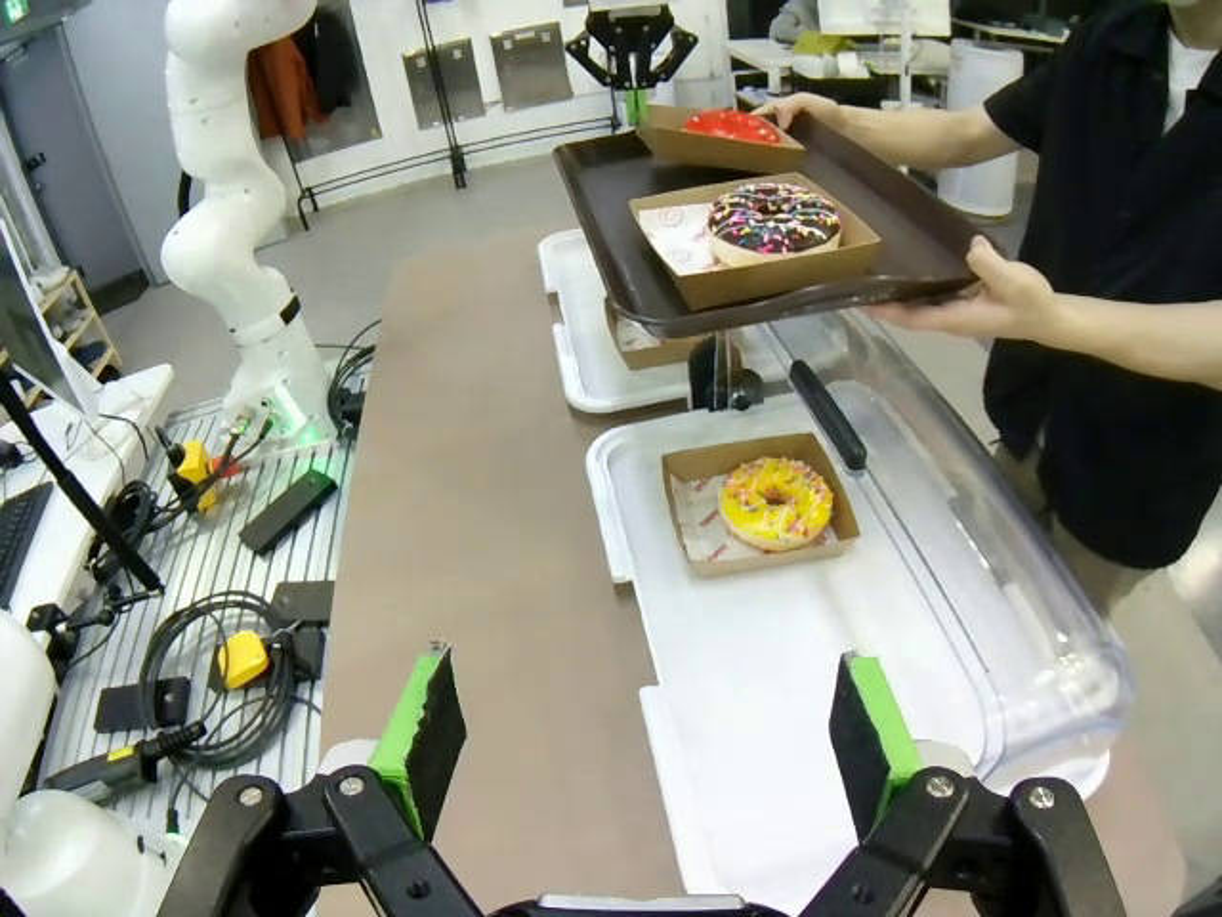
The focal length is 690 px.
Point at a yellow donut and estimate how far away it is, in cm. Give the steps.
Pixel: (774, 501)
Opposite edges: (720, 505), (831, 505)
Size in the image = 831 − 720 = 111 px
True size ≈ 9.2 cm
Depth = focal length × true size ÷ size in the image = 690 × 9.2 ÷ 111 = 57.2 cm
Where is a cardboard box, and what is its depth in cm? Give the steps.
Pixel: (715, 459)
Opposite edges: (673, 518), (845, 489)
Size in the image = √((845 − 673)² + (518 − 489)²) = 174 px
True size ≈ 14.9 cm
Depth = focal length × true size ÷ size in the image = 690 × 14.9 ÷ 174 = 59.1 cm
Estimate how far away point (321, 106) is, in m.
3.510
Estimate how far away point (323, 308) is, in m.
2.949
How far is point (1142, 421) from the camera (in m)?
0.483
